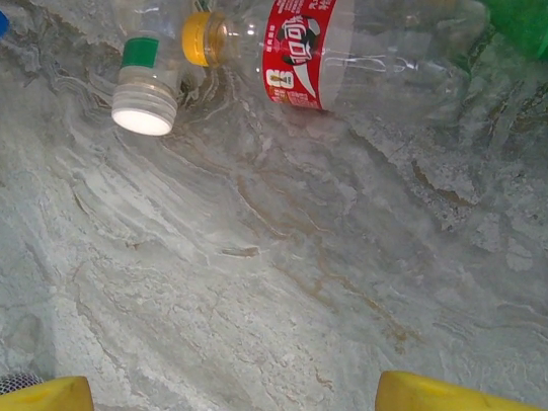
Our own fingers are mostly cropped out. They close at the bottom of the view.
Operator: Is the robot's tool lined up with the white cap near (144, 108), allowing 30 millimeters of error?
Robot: no
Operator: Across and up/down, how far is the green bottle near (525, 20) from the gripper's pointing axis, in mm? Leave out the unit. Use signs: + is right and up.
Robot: (+142, +88)
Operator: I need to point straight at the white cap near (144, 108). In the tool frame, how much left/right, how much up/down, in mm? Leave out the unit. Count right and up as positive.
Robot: (-53, +44)
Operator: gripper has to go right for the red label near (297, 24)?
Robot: yes
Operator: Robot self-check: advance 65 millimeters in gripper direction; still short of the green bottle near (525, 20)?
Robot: yes
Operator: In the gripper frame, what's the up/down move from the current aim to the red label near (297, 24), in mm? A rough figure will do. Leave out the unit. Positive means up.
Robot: +87
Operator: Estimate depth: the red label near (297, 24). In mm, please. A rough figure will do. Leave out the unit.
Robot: 192
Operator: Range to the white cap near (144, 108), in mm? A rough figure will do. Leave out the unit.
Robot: 240
